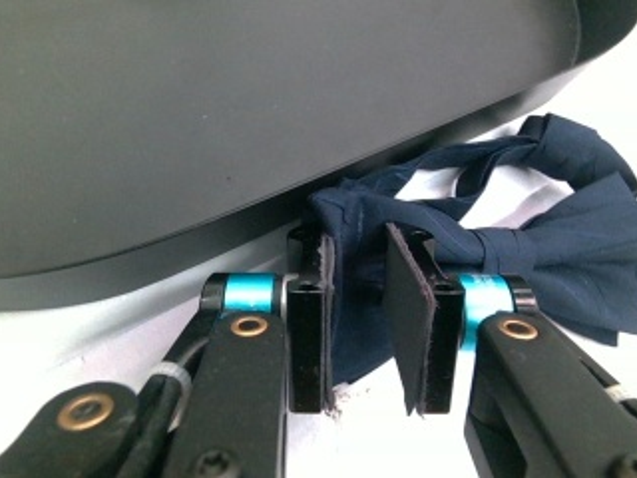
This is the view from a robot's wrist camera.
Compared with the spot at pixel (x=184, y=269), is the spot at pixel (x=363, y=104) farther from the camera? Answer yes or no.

Yes.

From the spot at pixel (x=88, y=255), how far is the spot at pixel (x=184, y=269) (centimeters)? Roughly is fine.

The distance is about 2 cm.

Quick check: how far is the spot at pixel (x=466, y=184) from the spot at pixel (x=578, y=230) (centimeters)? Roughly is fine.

Roughly 4 cm in a straight line.

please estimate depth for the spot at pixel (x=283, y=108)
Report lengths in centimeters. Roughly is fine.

About 13 cm from the camera.

